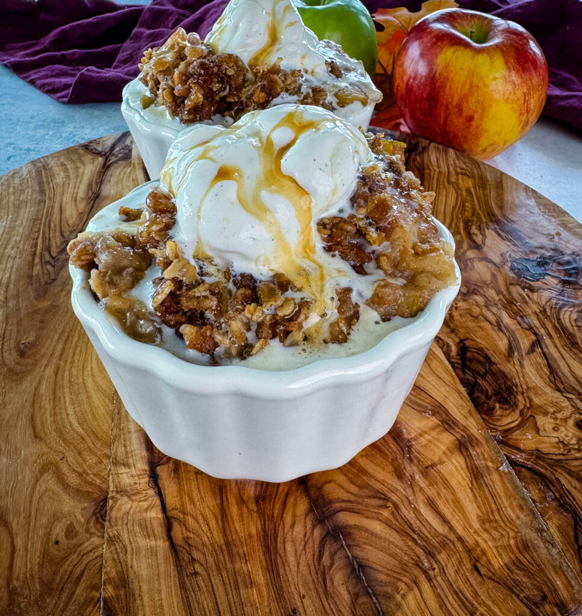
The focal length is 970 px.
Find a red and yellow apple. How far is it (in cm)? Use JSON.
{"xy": [470, 81], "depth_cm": 44.9}
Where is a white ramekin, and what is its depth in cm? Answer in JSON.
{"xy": [260, 398], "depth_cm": 25.0}
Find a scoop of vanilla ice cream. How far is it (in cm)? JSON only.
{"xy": [268, 195], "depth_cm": 25.9}
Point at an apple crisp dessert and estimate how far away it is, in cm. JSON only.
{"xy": [272, 301], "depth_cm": 25.7}
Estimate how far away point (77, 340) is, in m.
0.344
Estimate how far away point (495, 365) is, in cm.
34.0
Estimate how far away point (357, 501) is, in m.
0.291
